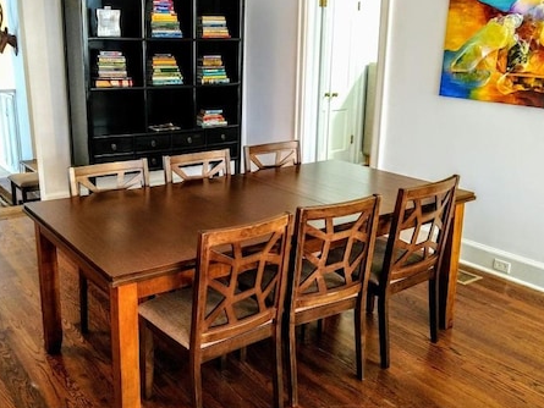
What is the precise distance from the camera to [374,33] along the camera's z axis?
5.89 meters

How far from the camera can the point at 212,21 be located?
500 centimetres

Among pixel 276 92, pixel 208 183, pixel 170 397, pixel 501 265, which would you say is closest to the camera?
pixel 170 397

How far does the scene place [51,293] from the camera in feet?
8.63

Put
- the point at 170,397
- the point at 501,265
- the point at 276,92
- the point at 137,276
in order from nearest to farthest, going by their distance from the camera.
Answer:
the point at 137,276 < the point at 170,397 < the point at 501,265 < the point at 276,92

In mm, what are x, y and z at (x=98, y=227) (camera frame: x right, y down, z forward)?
(-712, 98, 2315)

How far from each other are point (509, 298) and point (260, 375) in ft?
5.66

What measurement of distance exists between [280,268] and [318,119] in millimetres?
3273

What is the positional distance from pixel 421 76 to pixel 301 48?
132 centimetres

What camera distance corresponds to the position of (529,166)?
3546 mm

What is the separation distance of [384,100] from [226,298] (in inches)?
105

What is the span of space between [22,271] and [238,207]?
1.85 m

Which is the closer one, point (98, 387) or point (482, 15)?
point (98, 387)

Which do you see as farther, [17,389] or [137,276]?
[17,389]

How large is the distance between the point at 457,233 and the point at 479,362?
647 millimetres

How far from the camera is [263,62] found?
543 cm

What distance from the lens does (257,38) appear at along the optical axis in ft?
17.9

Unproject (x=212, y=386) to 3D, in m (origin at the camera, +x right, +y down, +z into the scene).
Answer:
(-0.27, 0.82, 2.54)

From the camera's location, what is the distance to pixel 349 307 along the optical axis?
2.52 m

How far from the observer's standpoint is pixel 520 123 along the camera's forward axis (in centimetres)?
354

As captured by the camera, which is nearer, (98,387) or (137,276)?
(137,276)

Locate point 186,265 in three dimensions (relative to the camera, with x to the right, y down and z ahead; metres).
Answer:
(-0.30, 0.22, 2.01)

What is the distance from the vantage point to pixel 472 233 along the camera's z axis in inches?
155
